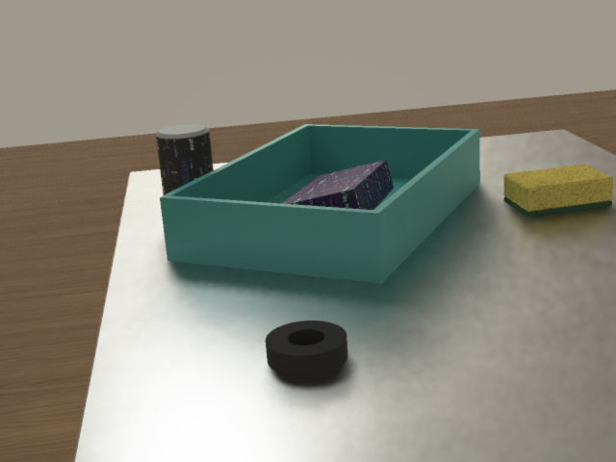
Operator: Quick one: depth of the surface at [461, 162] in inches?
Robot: About 46.0 inches from the camera.
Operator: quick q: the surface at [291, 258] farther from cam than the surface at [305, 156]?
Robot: No.
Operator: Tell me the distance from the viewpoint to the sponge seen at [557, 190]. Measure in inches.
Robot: It's roughly 43.4 inches from the lens.
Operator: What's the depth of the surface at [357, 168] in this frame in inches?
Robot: The surface at [357, 168] sits about 44.8 inches away.
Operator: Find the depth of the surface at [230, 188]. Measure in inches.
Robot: About 45.1 inches.
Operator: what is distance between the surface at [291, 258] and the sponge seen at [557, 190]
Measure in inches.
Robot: The distance is about 13.8 inches.
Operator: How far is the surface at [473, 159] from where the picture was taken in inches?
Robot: 47.9 inches, roughly.
